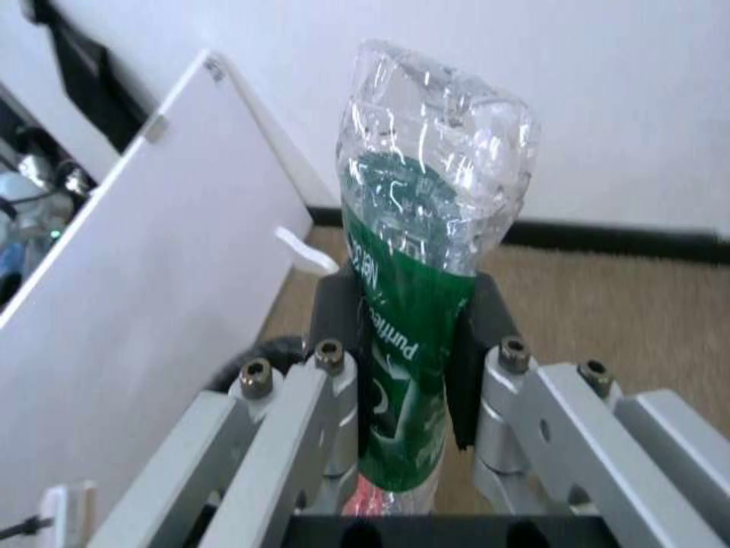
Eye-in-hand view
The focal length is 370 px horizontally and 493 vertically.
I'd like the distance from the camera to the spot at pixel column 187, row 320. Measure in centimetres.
74.4 centimetres

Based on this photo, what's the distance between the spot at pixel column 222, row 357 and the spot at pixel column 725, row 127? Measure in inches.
34.6 inches

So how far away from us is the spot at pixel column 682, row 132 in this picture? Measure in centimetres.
47.0 centimetres

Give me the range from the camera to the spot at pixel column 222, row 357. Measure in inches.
32.0 inches

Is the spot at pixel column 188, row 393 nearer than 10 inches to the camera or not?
no

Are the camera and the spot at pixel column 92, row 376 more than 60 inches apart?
no

